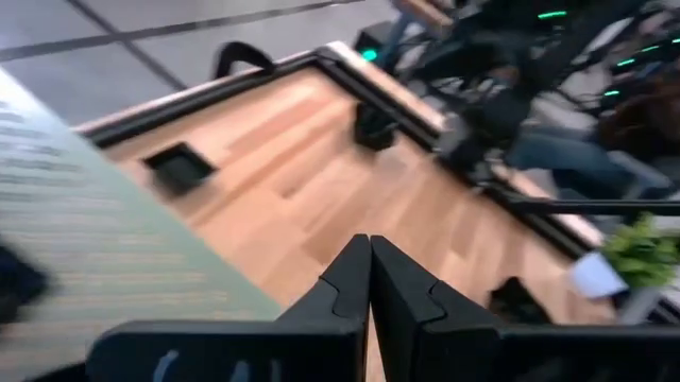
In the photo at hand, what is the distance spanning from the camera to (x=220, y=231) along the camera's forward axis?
382 mm

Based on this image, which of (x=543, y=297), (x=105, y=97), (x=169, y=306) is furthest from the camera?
(x=105, y=97)

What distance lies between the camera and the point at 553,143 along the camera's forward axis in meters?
1.758

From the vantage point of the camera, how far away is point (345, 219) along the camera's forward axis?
476 millimetres

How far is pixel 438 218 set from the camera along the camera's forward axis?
565mm

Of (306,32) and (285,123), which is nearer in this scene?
(285,123)

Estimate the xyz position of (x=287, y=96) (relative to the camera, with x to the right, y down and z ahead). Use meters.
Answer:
(-0.096, -0.172, 0.605)

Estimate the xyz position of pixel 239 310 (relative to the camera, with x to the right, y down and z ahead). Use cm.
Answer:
(-5.5, 6.2, 18.3)

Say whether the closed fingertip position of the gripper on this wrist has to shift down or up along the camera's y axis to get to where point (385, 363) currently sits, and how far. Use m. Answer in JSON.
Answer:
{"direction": "down", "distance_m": 0.023}

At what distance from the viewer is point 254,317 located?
0.184m

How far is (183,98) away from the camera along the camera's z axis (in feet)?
1.538

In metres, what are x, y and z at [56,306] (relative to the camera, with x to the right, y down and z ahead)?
(-0.126, 0.050, 0.151)

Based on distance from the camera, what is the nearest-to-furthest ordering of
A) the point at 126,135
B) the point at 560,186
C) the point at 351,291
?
1. the point at 351,291
2. the point at 126,135
3. the point at 560,186

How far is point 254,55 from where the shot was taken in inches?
22.56

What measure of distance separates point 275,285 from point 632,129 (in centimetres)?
179.5

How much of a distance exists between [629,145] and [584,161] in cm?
22.3

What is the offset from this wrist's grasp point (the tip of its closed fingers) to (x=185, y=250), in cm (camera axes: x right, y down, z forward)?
(-9.8, 1.3, 8.2)

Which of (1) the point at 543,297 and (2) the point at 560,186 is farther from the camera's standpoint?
(2) the point at 560,186

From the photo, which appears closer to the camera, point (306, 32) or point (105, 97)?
point (105, 97)

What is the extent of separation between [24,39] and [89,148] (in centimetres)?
198.9

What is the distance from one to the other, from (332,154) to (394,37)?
1.318 m

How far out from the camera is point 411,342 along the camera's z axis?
6.5 centimetres

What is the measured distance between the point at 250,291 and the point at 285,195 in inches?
10.61

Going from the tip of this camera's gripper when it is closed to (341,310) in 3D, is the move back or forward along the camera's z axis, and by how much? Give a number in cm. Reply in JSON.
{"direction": "back", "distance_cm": 4.9}

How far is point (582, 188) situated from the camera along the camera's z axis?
1821 millimetres

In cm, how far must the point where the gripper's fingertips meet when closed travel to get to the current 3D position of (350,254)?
2.2

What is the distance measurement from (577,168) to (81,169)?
2.108 meters
